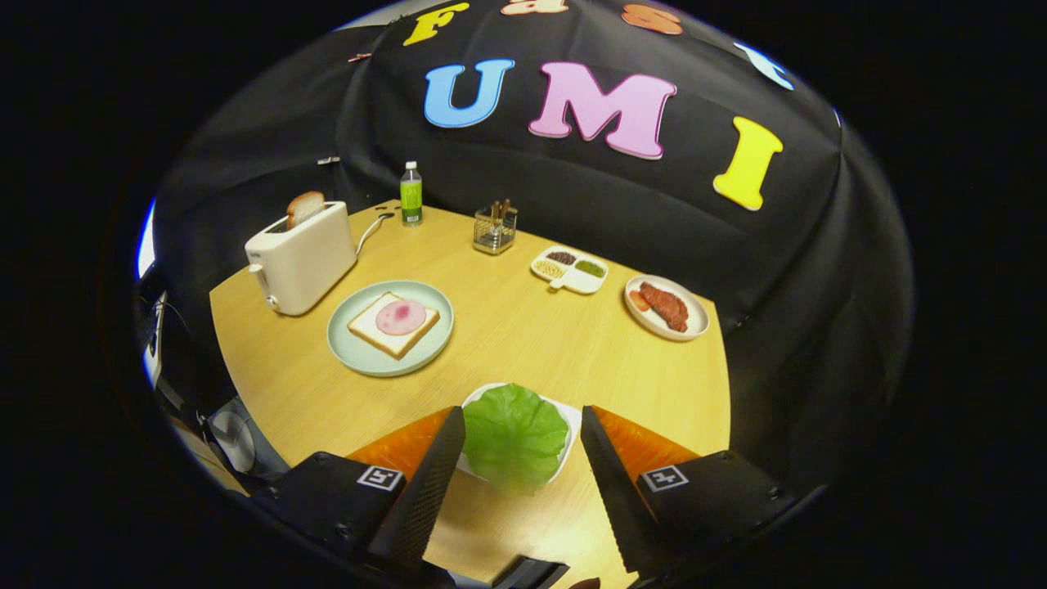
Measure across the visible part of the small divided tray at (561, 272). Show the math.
Real size ≈ 16.1 cm
Edges: (535, 259), (602, 282)
Size in the image = sqrt((602 - 535)^2 + (282 - 259)^2) = 71 px
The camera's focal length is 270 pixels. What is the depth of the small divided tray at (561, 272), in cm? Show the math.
Distance = focal length * real size / size in the image = 270 * 16.1 / 71 = 61.2 cm
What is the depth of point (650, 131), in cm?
47.2
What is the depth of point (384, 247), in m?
0.582
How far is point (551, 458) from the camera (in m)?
0.229
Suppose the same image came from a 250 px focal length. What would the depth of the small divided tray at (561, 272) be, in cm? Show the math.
Distance = focal length * real size / size in the image = 250 * 16.1 / 71 = 56.7 cm
